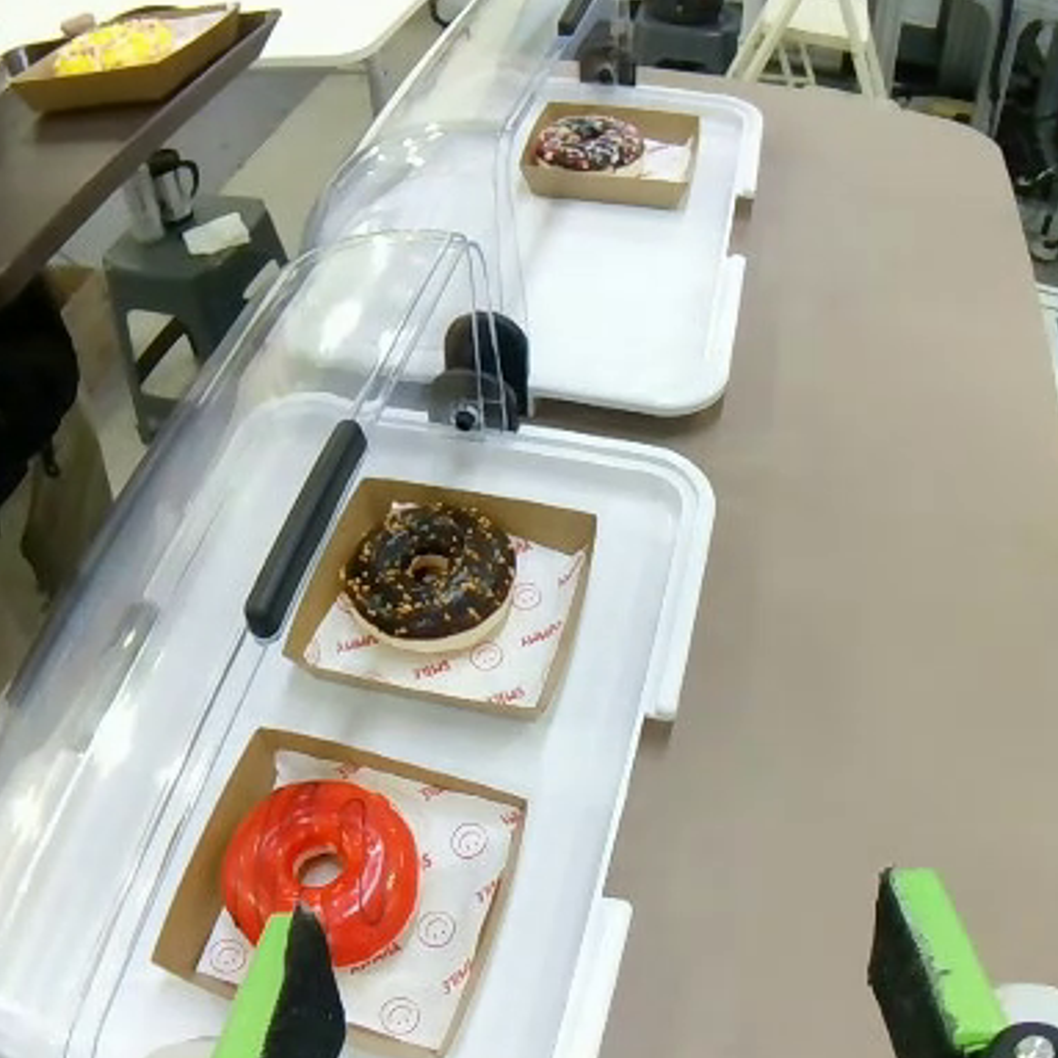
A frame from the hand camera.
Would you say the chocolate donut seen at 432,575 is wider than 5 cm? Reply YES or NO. YES
